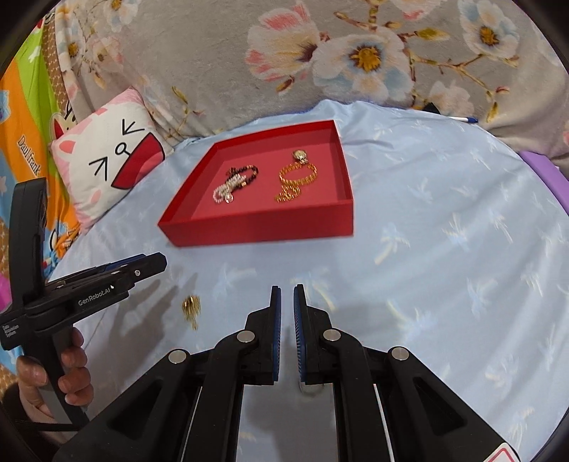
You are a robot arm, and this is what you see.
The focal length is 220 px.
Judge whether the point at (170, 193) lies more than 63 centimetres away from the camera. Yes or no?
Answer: no
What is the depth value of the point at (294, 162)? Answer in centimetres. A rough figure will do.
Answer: The point at (294, 162) sits about 36 centimetres away.
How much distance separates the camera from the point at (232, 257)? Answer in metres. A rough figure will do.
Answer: Maybe 0.25 metres.
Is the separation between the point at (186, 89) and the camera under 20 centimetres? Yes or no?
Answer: no
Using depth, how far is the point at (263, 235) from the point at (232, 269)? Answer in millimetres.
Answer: Somewhere around 51 millimetres.
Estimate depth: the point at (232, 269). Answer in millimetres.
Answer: Around 240 millimetres.
